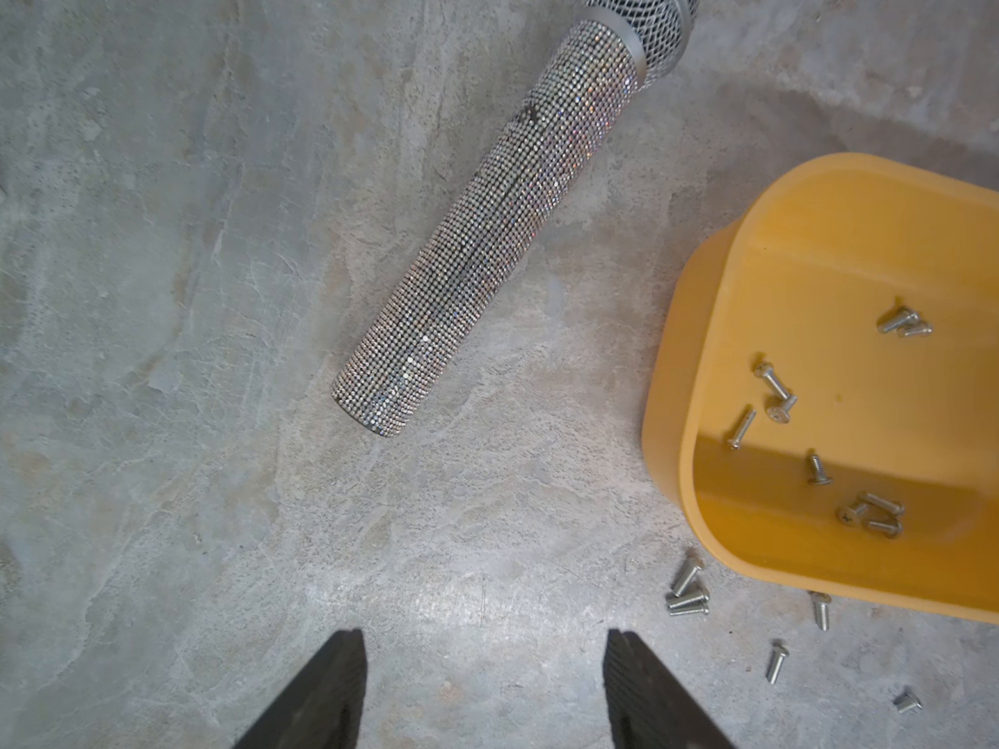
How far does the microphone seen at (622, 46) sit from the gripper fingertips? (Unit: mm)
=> 206
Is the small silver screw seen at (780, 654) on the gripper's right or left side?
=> right
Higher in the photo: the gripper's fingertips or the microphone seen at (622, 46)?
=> the microphone seen at (622, 46)
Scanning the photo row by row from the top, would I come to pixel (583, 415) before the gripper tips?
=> yes
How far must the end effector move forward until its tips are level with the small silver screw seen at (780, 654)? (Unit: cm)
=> 10
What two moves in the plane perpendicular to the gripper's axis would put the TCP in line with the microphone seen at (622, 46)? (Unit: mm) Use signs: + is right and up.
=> 53, 128
